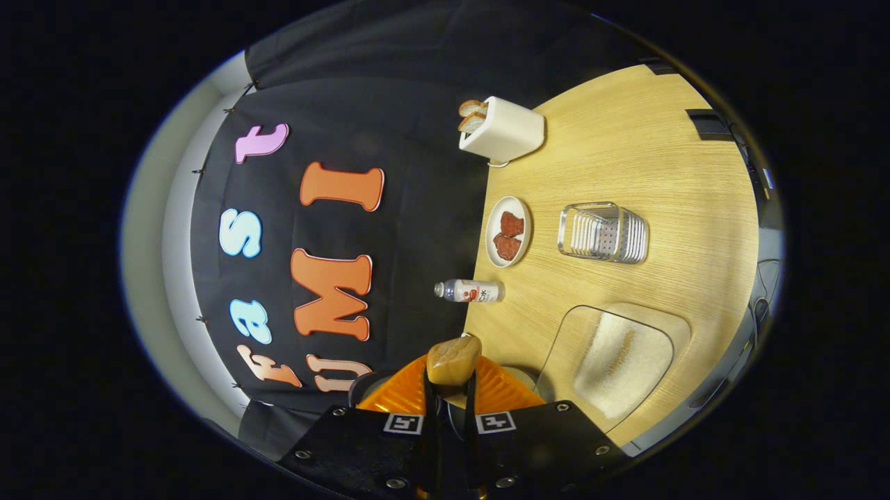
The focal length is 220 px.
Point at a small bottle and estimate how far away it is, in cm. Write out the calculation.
Pixel: (459, 290)
Edges: (434, 290), (503, 290)
Size in pixels = 503 - 434 = 69 px
Actual size: about 18.7 cm
Depth = focal length * actual size / size in pixels = 220 * 18.7 / 69 = 59.6 cm
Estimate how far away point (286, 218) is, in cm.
60.9
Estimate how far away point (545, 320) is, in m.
0.42
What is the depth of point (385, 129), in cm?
65.5
